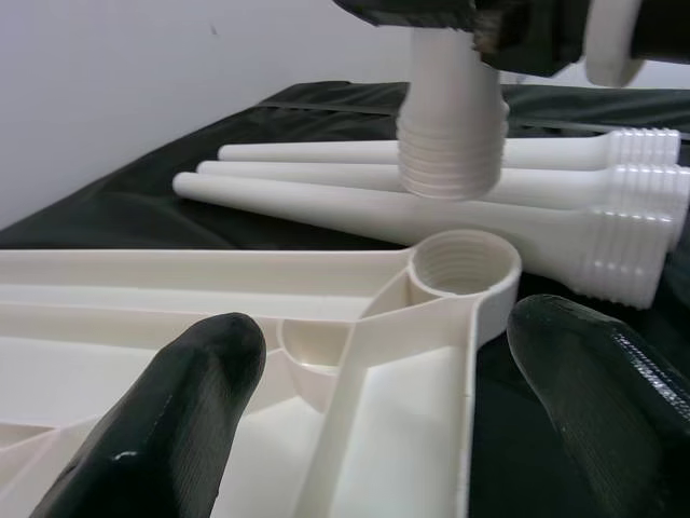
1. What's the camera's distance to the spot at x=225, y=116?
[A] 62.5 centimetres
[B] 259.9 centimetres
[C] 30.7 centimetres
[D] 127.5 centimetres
A
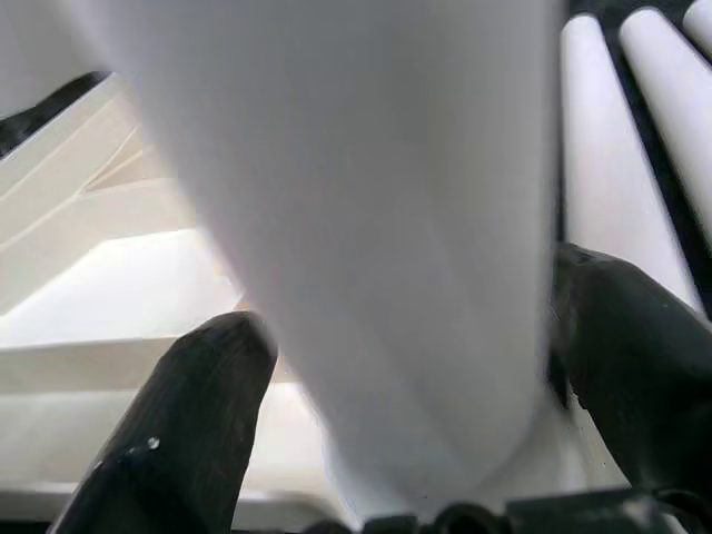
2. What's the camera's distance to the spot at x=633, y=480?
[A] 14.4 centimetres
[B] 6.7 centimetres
B
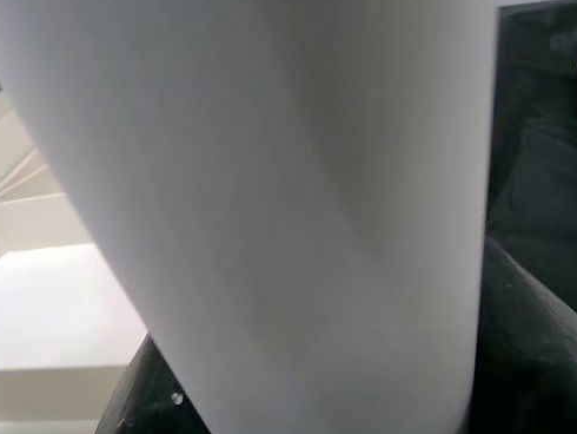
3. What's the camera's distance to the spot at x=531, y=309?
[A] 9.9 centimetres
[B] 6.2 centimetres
B
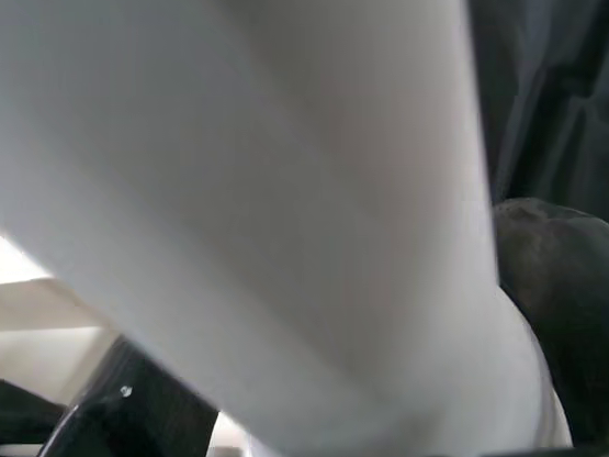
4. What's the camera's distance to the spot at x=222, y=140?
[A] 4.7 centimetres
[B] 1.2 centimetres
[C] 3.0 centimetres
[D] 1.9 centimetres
A
